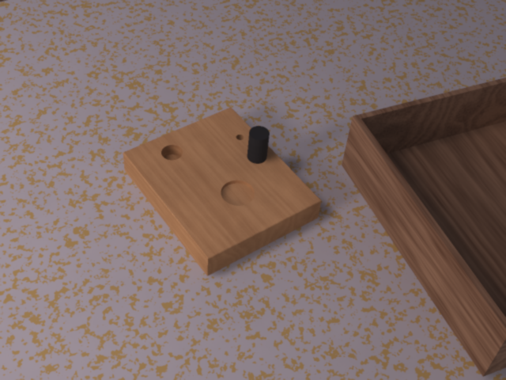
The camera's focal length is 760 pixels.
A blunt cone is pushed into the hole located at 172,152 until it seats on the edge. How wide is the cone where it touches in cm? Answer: 1.7cm
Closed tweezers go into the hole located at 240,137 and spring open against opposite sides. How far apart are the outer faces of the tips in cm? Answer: 0.7cm
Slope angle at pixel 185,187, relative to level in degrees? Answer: 0°
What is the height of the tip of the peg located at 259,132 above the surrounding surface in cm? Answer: 2.6cm
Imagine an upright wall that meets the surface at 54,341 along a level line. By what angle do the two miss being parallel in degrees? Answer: 90°
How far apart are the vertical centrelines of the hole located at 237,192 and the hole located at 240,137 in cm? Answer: 6.1cm
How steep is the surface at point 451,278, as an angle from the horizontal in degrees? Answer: 90°
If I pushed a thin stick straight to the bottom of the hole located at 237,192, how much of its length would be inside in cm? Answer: 0.4cm
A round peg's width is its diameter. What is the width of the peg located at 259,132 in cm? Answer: 1.6cm
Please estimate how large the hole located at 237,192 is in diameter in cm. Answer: 2.6cm
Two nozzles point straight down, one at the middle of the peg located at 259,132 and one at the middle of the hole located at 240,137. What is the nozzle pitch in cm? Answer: 2.5cm
